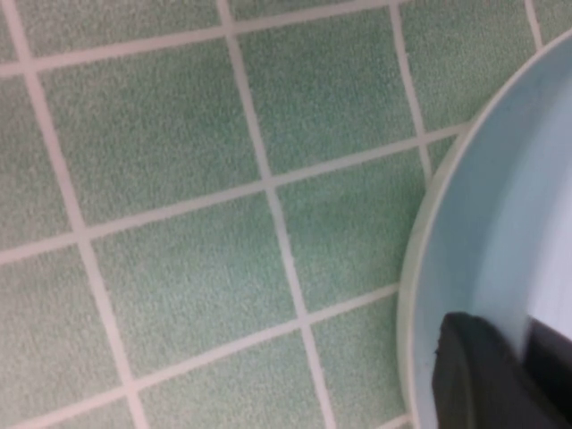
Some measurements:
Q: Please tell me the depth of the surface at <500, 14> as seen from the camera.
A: Maybe 7.3 inches.
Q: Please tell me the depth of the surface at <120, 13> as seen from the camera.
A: Maybe 6.2 inches.
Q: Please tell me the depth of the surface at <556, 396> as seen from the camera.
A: Maybe 3.8 inches.
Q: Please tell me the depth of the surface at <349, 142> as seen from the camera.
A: Maybe 6.9 inches.
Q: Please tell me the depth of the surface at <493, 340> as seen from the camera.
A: Maybe 3.9 inches.
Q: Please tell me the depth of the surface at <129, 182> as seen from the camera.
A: Maybe 6.3 inches.
